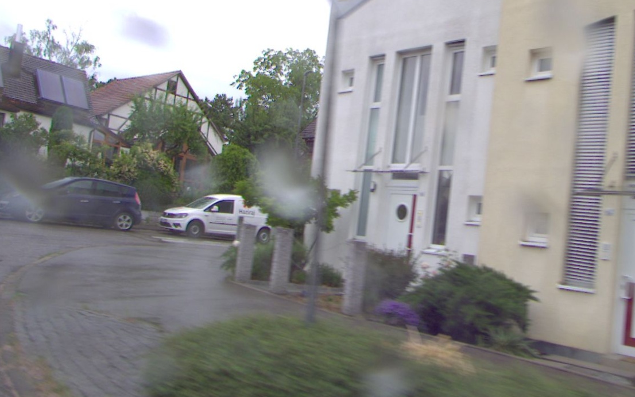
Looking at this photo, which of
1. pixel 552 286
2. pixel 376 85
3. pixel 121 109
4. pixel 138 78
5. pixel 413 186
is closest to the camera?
pixel 552 286

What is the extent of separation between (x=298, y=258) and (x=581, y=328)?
498 cm

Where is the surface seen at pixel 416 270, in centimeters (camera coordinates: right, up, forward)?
(167, -116, 937)

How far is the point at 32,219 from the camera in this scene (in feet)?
61.9

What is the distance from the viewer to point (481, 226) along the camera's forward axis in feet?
31.0

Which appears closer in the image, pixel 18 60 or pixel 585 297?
pixel 585 297

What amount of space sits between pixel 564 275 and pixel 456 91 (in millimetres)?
5308

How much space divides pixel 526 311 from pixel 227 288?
4.53 meters

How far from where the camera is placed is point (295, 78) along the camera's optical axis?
53276 millimetres

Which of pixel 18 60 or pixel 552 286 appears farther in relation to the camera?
pixel 18 60

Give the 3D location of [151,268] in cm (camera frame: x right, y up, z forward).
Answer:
(-294, -121, 1068)

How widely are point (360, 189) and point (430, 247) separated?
2371 millimetres

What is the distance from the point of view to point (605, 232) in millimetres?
7788

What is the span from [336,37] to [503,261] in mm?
6406

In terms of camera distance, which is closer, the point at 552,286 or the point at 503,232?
the point at 552,286

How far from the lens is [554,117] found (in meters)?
8.58

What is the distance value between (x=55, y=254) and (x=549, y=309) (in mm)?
8805

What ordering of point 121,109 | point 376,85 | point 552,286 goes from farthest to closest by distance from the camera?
point 121,109 > point 376,85 > point 552,286

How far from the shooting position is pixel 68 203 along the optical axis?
19.4 m

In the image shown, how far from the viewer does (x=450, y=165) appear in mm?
11850

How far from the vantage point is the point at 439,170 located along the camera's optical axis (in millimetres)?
11149

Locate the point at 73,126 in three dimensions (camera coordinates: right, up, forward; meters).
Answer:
(-11.06, 3.16, 27.93)

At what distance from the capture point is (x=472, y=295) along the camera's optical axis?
715 cm
